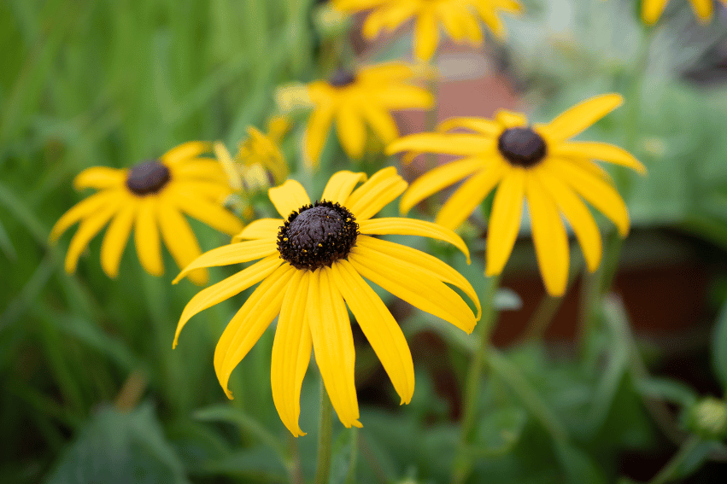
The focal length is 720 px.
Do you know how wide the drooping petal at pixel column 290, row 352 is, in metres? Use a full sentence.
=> The breadth of the drooping petal at pixel column 290, row 352 is about 0.008m.
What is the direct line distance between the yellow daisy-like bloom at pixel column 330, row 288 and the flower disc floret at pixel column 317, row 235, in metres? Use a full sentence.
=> The direct distance between the yellow daisy-like bloom at pixel column 330, row 288 and the flower disc floret at pixel column 317, row 235 works out to 0.012m.
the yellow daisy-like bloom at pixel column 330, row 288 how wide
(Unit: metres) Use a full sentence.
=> To grasp the yellow daisy-like bloom at pixel column 330, row 288, the gripper must open about 0.062m.
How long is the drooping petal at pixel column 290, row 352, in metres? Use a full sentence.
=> Tip to tip, the drooping petal at pixel column 290, row 352 measures about 0.031m.
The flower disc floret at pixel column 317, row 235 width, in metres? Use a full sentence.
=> The flower disc floret at pixel column 317, row 235 has a width of 0.017m.
